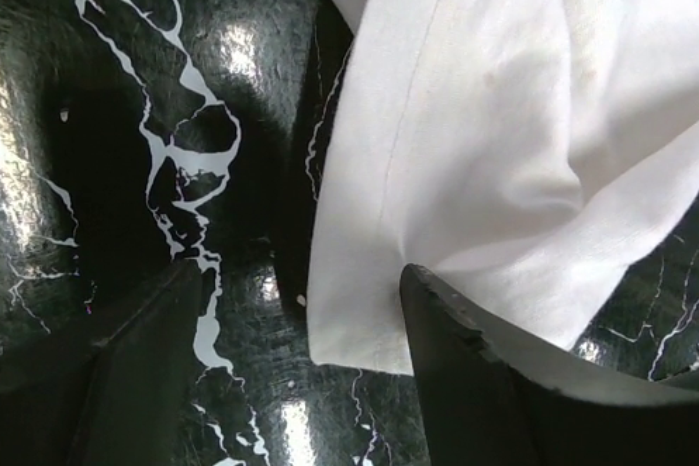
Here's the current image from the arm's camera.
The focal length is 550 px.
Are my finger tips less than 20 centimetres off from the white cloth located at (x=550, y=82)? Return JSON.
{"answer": true}
